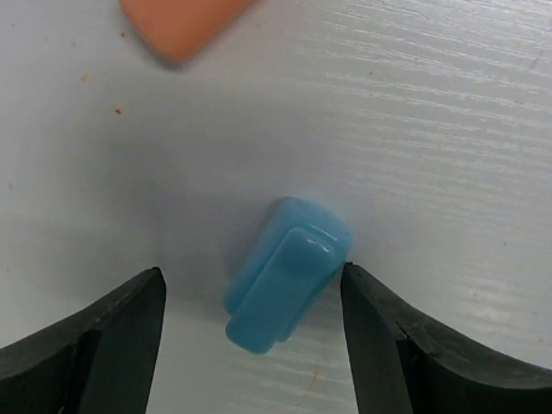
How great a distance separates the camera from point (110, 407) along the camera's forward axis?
98mm

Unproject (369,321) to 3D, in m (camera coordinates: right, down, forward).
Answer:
(0.021, 0.026, 0.108)

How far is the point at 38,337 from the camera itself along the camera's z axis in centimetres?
9.3

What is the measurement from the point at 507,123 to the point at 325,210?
5.5cm

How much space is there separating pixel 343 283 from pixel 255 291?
2.7cm

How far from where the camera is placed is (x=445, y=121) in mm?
133

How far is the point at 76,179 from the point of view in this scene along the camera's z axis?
14.5cm

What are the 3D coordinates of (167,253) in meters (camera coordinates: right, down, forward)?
(-0.034, 0.015, 0.150)

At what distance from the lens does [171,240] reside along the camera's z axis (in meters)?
0.15

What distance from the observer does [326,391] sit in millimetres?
160

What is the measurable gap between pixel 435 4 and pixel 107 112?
0.09 meters

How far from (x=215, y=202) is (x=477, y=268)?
80 mm

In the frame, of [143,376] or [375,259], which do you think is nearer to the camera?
[143,376]

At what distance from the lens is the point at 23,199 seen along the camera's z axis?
14.8 centimetres

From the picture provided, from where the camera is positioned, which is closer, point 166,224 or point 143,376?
point 143,376

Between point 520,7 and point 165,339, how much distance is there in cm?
14.1

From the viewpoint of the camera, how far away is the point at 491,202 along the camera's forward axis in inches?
5.46

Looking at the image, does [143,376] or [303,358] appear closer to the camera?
[143,376]

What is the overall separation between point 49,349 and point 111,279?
2.78 inches

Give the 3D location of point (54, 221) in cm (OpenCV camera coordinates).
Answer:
(-6.9, 0.5, 15.0)

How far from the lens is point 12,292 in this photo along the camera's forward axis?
0.16m
